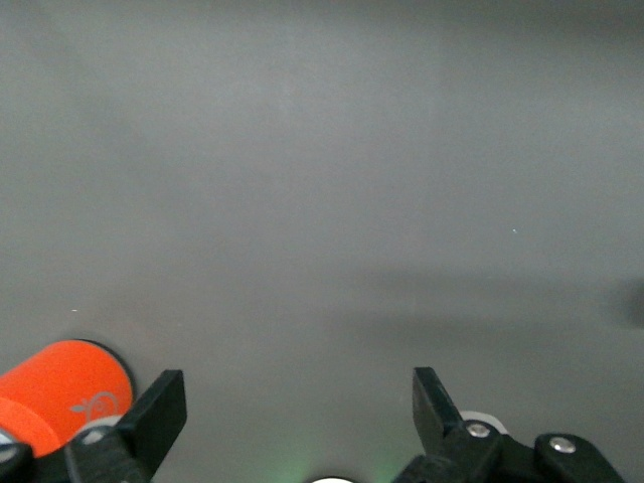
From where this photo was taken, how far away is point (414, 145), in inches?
21.9 in

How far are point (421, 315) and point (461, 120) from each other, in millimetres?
296 mm

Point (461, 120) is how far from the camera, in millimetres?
544 mm

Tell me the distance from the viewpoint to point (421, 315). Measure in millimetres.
613 mm

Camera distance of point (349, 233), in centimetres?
59.3 cm

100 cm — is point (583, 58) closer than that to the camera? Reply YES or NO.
YES

